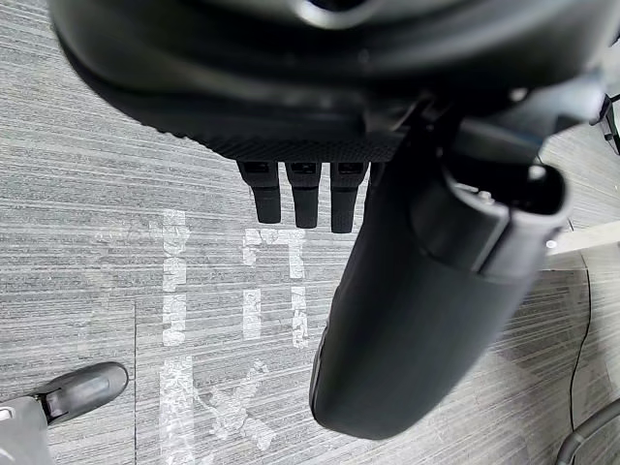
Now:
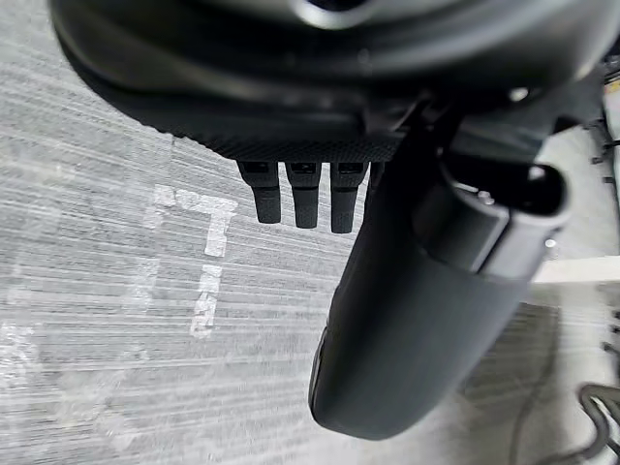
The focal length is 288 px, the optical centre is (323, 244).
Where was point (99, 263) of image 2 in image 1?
[219, 300]
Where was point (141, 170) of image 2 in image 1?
[233, 219]
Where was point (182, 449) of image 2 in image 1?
[308, 442]
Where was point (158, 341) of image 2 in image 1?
[272, 355]
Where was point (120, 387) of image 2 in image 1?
[254, 398]
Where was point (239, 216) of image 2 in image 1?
[308, 241]
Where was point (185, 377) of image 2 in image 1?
[297, 382]
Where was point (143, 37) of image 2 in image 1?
on the gripper
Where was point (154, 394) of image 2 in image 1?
[278, 400]
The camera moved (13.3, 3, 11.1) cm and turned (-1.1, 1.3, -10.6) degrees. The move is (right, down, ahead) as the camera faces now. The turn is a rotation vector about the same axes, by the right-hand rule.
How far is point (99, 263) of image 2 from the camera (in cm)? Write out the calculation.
Match in image 1: (219, 300)
Lens distortion: small
With the camera's turn undone = (219, 300) rotated by (1.1, -1.3, 10.6) degrees = (204, 274)
Shift in x = 204 − 99 = 105 px
Pixels from centre = 204 − 323 = -119 px
Depth = (focal length × move right − pixels from centre × move ahead) / shift = (288 × 13.3 − (-119) × 11.1) / 105 = (3830.4 − (-1320.9)) / 105 = 5151.3 / 105 = 49.1 cm
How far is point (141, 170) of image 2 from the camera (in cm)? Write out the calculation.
Match in image 1: (233, 219)
Lens distortion: small
With the camera's turn undone = (233, 219) rotated by (1.1, -1.3, 10.6) degrees = (232, 196)
Shift in x = 232 − 141 = 91 px
Pixels from centre = 232 − 323 = -91 px
Depth = (focal length × move right − pixels from centre × move ahead) / shift = (288 × 13.3 − (-91) × 11.1) / 91 = (3830.4 − (-1010.1)) / 91 = 4840.5 / 91 = 53.2 cm
